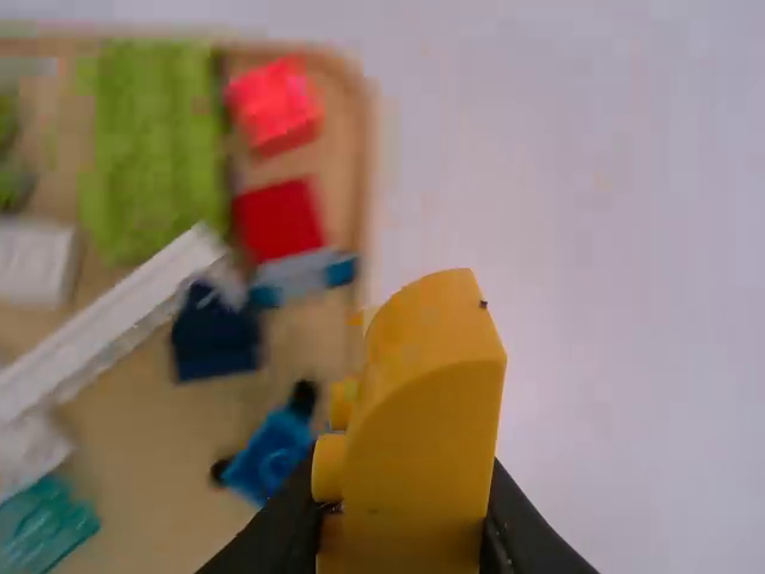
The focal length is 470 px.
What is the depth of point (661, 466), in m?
0.22
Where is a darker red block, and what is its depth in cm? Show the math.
Location: (277, 224)
Endpoints: (237, 231), (317, 211)
Apparent span = √((317 - 237)² + (231 - 211)²) = 82 px
Real span ≈ 3.3 cm
Depth = focal length · real span / apparent span = 470 · 3.3 / 82 = 18.9 cm
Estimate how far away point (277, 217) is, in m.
0.19
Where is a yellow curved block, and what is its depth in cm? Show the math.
Location: (412, 466)
Endpoints: (350, 415), (495, 434)
Apparent span = √((495 - 350)² + (434 - 415)²) = 146 px
Real span ≈ 2.1 cm
Depth = focal length · real span / apparent span = 470 · 2.1 / 146 = 6.8 cm
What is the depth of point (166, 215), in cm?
18.6
